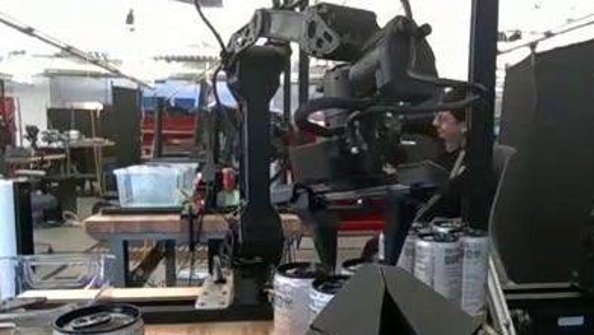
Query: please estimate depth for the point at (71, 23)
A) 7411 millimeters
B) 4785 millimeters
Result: B)
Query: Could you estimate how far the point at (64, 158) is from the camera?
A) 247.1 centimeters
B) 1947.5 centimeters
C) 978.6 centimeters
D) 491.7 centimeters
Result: D)
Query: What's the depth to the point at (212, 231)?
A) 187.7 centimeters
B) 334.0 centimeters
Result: A)
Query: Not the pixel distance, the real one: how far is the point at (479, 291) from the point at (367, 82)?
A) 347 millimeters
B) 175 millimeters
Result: A)
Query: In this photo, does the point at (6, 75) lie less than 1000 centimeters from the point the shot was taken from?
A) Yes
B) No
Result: A)
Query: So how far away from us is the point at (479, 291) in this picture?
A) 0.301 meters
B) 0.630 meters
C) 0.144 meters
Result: B)
